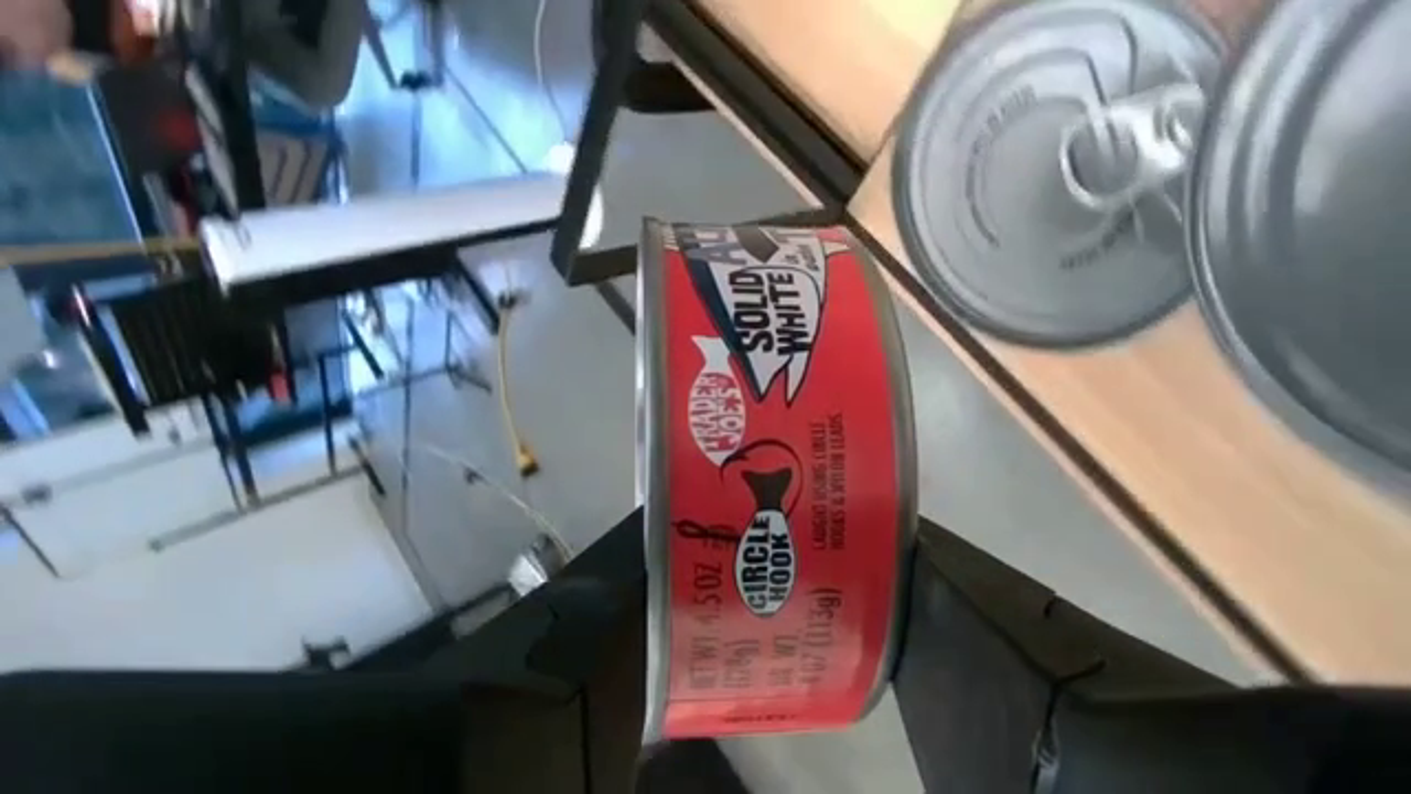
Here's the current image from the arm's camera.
A person stands in front of the camera, facing it. Which of their hands, right or left, is nearer to the silver tin lid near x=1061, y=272?
=> left
In a left-to-right scan of the image, is the silver tin lid met after or before the midpoint?
=> after
